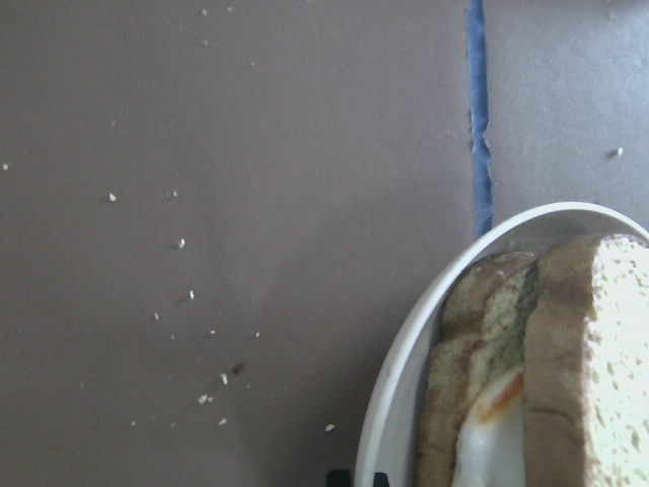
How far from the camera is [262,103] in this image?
18.2cm

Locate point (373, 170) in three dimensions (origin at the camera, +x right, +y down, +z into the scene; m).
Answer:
(0.020, -0.031, 0.195)

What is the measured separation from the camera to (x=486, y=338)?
15.0cm

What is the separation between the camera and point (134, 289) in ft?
0.55

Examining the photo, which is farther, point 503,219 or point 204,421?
point 503,219

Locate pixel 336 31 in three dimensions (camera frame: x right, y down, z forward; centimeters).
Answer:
(0.5, -8.7, 19.2)

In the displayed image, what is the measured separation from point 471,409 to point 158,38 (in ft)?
0.55

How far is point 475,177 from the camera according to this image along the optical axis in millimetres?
209

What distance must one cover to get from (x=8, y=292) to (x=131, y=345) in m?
0.04

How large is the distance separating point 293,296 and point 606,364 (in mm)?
106

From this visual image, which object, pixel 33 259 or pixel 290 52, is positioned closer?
pixel 33 259

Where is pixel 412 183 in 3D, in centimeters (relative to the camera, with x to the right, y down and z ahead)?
(3.7, -2.7, 20.0)

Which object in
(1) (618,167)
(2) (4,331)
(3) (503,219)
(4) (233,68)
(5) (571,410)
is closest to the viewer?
(5) (571,410)

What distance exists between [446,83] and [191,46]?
0.11 m

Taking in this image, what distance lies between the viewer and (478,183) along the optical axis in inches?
8.25

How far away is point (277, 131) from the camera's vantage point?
0.18 metres

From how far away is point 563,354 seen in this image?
0.13m

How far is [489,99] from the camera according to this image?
0.21 m

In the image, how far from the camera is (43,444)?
0.520ft

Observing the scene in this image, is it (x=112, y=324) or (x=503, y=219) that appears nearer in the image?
(x=112, y=324)

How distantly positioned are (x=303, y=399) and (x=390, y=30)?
155mm

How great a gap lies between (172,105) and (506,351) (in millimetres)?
143

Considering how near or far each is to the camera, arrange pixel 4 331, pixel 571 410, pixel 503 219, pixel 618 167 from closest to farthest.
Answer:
pixel 571 410, pixel 4 331, pixel 503 219, pixel 618 167
